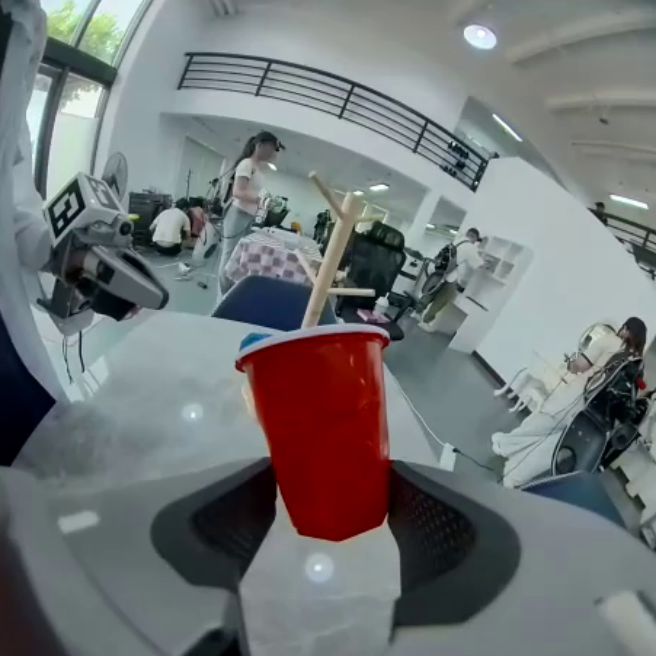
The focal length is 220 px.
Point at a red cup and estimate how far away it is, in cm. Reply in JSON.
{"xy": [323, 480], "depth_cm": 8.0}
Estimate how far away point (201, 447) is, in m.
0.27
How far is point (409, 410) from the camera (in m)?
0.49
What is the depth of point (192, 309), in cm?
196.2
